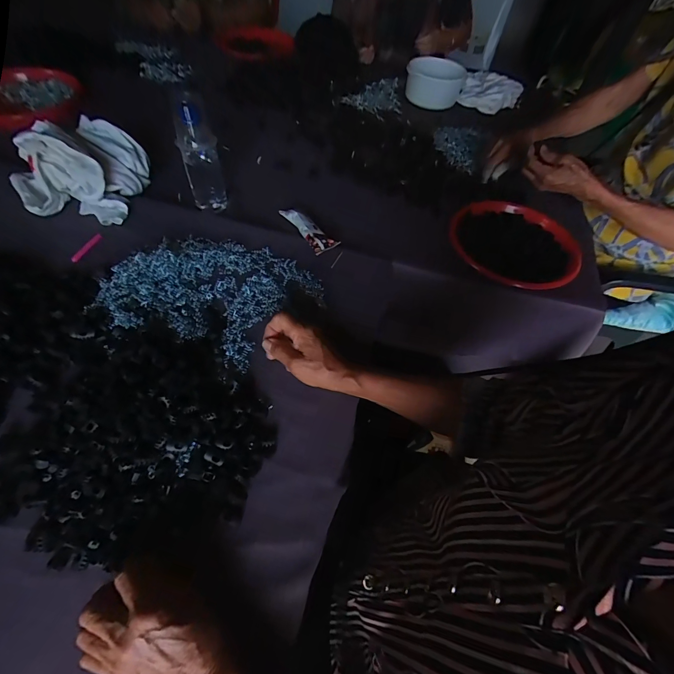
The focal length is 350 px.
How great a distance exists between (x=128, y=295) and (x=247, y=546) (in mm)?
362

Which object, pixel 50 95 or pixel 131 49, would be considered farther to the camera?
pixel 131 49

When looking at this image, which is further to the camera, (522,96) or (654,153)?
(522,96)

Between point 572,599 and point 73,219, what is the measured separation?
76.5cm

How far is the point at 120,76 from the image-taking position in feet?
3.138

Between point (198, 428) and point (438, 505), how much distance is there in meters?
0.253

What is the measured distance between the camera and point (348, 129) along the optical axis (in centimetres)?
89.2

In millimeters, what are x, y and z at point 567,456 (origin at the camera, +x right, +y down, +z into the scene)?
(150, 78, 230)

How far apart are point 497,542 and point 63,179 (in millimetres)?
774

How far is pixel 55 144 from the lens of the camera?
55.6 centimetres

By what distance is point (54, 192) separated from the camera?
0.578 metres

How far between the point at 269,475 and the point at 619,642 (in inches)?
12.39

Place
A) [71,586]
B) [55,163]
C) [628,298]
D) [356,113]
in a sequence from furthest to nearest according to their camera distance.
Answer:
[356,113] → [628,298] → [55,163] → [71,586]

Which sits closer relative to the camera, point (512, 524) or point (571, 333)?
point (512, 524)

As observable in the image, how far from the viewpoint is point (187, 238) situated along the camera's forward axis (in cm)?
57.5

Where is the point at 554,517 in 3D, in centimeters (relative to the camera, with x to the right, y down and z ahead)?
(12.3, 10.3, 20.0)

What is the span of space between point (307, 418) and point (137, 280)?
31.7 cm

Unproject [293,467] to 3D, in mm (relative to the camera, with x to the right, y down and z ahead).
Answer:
(-50, 150, 401)

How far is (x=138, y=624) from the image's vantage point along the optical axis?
25.9 cm

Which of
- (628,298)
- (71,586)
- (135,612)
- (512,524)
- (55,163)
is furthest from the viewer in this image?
(628,298)

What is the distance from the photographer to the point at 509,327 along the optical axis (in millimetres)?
701

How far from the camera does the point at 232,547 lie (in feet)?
1.135

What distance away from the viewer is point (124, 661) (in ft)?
0.840
